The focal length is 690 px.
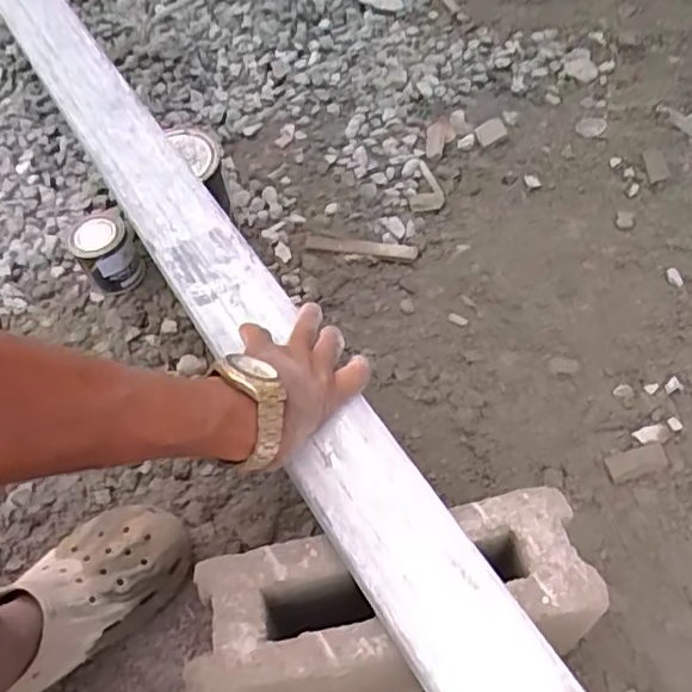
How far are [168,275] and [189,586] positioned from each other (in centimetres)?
31.1

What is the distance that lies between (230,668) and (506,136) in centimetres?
83.5

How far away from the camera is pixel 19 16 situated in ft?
3.168

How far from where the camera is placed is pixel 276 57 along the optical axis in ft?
3.775

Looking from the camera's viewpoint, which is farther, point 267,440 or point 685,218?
point 685,218

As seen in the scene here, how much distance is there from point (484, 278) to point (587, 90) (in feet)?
1.291

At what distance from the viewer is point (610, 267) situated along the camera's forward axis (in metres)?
0.892

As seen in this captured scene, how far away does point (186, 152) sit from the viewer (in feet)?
2.920

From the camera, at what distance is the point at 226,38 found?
3.842 ft

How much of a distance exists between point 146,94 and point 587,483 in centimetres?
92.2

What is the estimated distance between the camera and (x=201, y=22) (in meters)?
1.212

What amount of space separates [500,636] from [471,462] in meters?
0.327

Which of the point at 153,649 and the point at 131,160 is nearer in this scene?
the point at 153,649

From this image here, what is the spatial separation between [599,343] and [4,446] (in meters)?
0.689

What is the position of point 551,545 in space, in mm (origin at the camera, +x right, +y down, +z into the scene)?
(152, 148, 513)

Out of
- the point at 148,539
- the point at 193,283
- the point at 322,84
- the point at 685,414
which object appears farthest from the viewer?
the point at 322,84

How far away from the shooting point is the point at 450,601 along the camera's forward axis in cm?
45.0

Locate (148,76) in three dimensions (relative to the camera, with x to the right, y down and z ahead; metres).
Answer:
(-0.330, -0.450, 1.160)

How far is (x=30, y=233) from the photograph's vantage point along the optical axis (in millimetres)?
1008

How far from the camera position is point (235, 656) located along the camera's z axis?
1.553 feet

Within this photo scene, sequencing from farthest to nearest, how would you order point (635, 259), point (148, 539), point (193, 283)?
1. point (635, 259)
2. point (148, 539)
3. point (193, 283)

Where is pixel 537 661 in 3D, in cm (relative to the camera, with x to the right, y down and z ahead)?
(11.8, 19.4, 42.6)

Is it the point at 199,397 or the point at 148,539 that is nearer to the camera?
the point at 199,397
